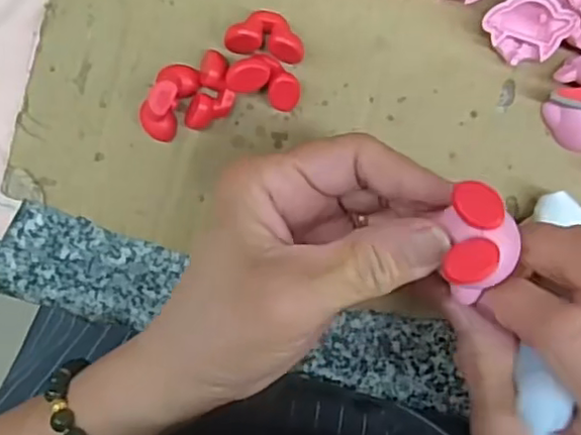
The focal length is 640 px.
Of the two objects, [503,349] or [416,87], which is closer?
[503,349]

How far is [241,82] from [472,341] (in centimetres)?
13.1

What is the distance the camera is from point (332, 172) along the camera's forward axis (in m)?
0.226

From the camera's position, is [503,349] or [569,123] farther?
[569,123]

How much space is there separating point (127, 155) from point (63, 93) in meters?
0.035

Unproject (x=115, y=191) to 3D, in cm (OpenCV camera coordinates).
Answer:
(-7.3, -1.1, 27.3)

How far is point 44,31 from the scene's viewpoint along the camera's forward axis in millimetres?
263

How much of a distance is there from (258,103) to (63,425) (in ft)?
0.478

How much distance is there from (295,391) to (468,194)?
0.542 feet

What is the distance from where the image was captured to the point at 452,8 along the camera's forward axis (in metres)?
0.273

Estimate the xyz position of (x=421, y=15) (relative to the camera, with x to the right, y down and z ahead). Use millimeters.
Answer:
(56, -86, 274)

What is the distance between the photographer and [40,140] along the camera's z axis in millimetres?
265

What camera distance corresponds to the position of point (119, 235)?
277mm

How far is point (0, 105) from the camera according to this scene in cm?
26.7

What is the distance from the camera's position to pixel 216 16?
267 millimetres

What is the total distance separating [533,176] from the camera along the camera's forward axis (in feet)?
0.932

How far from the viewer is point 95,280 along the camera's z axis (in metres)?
0.278

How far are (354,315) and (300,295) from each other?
0.315 feet

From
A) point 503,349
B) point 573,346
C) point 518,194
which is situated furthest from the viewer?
point 518,194

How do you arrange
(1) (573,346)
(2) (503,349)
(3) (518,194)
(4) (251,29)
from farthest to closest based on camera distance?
(3) (518,194)
(4) (251,29)
(2) (503,349)
(1) (573,346)

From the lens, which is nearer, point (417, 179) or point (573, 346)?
point (573, 346)

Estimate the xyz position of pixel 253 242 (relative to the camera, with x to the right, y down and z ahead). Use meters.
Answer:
(-0.012, 0.009, 0.216)

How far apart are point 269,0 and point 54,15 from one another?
86 millimetres
